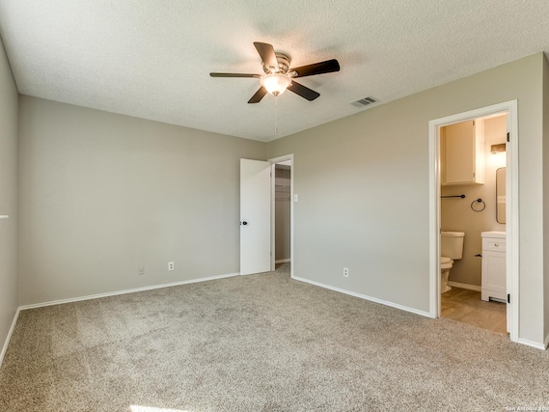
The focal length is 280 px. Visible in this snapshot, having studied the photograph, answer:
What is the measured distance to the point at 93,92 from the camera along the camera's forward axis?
3191 mm

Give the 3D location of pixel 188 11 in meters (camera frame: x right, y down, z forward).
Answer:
(-0.57, -1.30, 1.90)

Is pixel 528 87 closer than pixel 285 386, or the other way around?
pixel 285 386

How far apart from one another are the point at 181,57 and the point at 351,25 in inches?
56.2

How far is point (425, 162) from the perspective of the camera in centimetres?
302

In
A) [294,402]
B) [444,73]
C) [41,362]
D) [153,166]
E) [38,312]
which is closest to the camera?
[294,402]

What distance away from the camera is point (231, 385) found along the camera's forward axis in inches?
72.9

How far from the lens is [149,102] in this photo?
349cm

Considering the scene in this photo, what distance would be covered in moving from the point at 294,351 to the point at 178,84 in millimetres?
2802

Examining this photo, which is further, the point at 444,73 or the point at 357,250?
the point at 357,250

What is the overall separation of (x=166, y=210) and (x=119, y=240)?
74cm

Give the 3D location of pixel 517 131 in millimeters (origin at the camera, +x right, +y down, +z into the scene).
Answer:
(2087, -637, 2377)

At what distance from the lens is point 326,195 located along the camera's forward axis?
13.8 feet

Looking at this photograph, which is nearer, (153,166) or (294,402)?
(294,402)

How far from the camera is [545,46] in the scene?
220 centimetres

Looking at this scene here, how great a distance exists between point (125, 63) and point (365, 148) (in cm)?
281

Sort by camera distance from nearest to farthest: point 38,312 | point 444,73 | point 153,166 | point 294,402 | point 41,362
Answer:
point 294,402
point 41,362
point 444,73
point 38,312
point 153,166

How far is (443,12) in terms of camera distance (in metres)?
1.85

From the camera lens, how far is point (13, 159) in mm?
2912

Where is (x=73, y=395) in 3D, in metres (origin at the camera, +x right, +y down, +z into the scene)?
(-1.24, 1.17, 1.77)

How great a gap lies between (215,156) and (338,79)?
8.54ft

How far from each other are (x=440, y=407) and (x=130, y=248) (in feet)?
12.5

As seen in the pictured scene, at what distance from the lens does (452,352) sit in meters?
2.21
